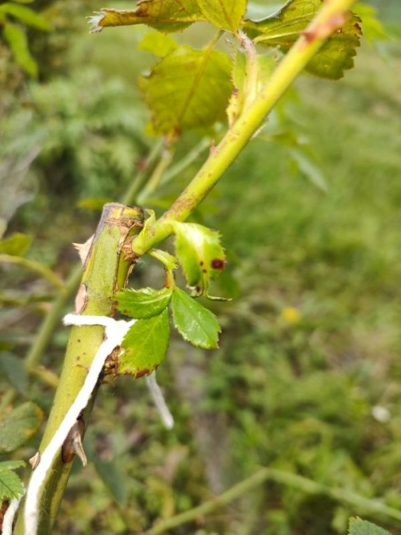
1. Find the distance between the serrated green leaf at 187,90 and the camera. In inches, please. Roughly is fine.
approximately 9 inches
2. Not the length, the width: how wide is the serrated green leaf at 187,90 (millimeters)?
approximately 31 millimeters
